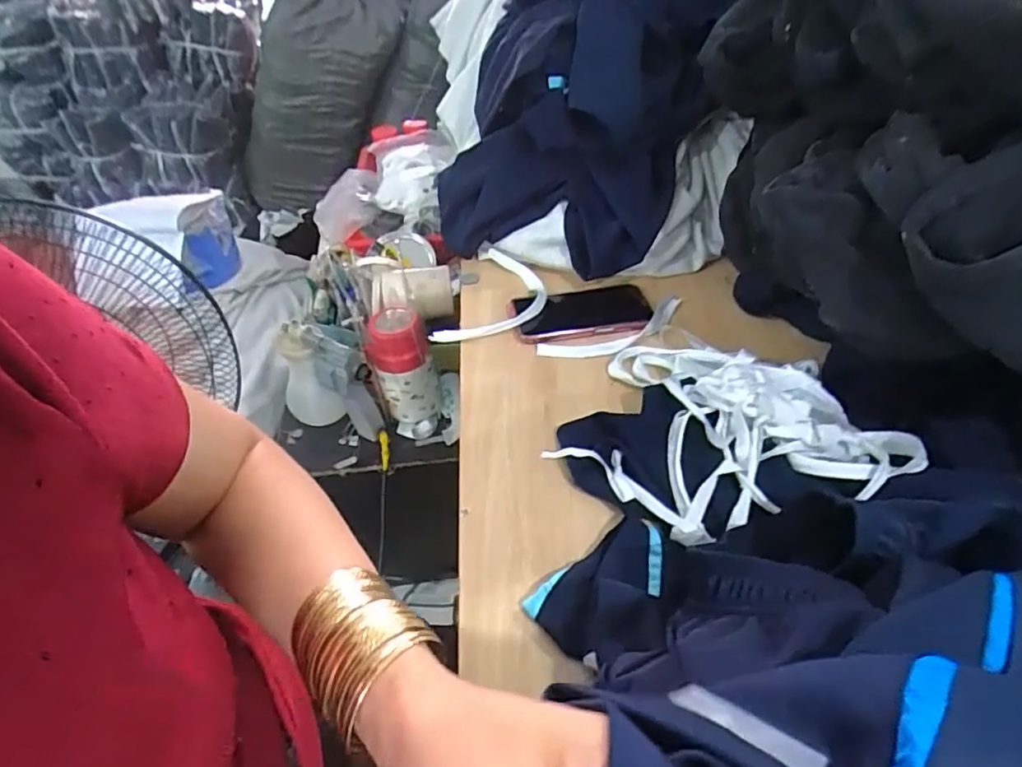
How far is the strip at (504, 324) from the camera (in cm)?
70.5
